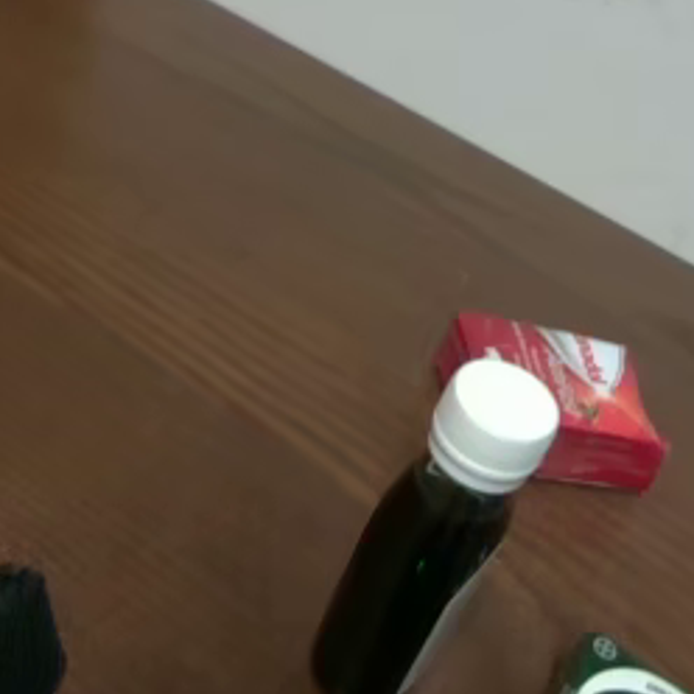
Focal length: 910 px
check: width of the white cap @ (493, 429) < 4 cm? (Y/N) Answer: Y
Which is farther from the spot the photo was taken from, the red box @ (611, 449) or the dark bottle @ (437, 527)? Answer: red box
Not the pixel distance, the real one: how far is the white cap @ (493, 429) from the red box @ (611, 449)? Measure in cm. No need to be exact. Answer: 17
